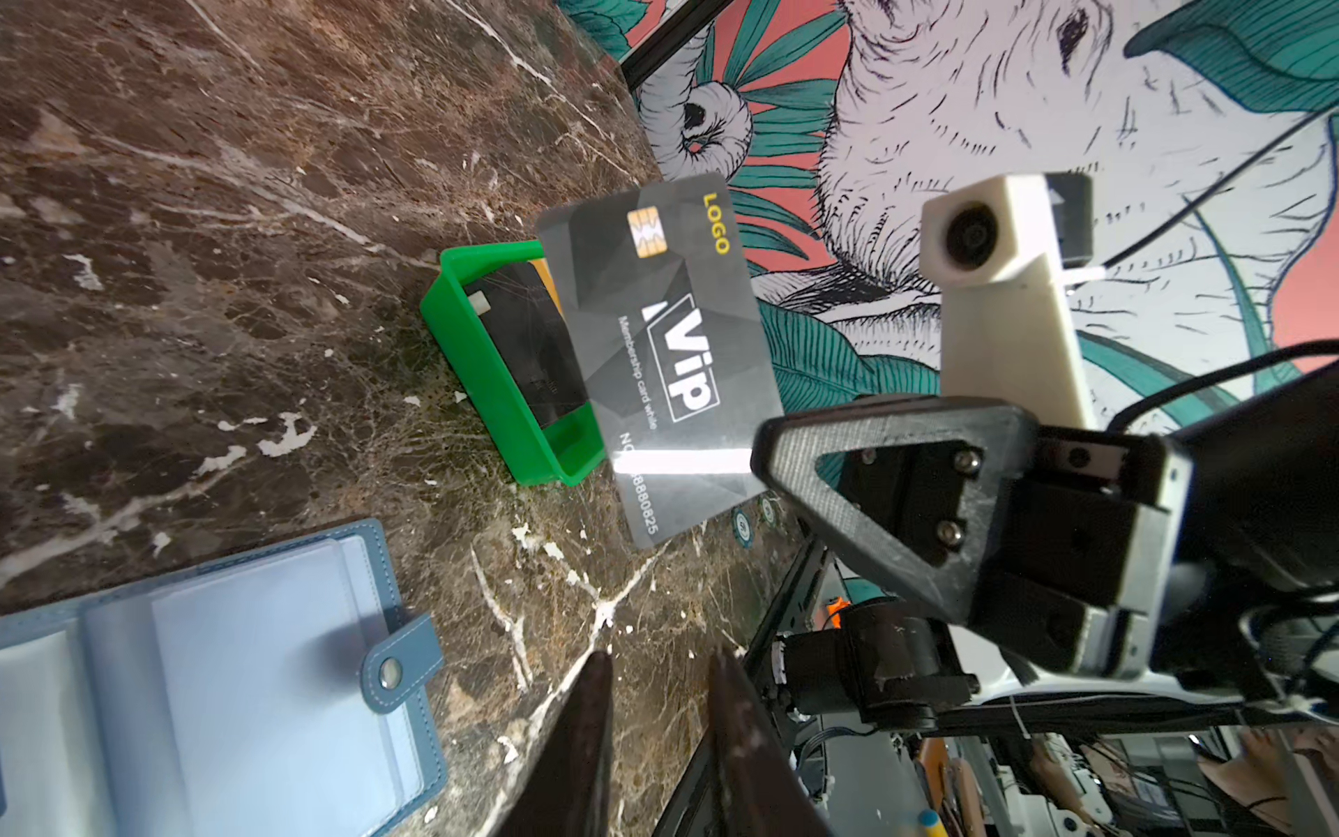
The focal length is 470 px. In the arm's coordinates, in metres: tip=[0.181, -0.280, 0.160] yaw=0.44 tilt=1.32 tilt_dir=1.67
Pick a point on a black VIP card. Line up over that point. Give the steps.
Black VIP card: pixel (667, 347)
Where the gripper would land: (312, 735)
Gap right in the image ≈ -0.009 m, after correcting for the viewing angle (in raw pixels, the point is right of the landing spot)
Gap up in the image ≈ 0.072 m
Image right, in the arm's axes = (cos(yaw), sin(yaw)) = (cos(0.44), sin(0.44)) = (0.905, 0.426)
Image up, in the arm's axes = (-sin(yaw), cos(yaw)) = (-0.426, 0.905)
Move = gap right · image right + gap up · image up = -0.009 · (0.905, 0.426) + 0.072 · (-0.426, 0.905) = (-0.039, 0.061) m
Goal = tip + move = (0.181, -0.280) + (-0.039, 0.061) = (0.142, -0.219) m
Length of the move = √((-0.039)² + 0.061²) = 0.072 m
Lined up to begin with (within 0.02 m)? 0.072 ≥ 0.02, so no
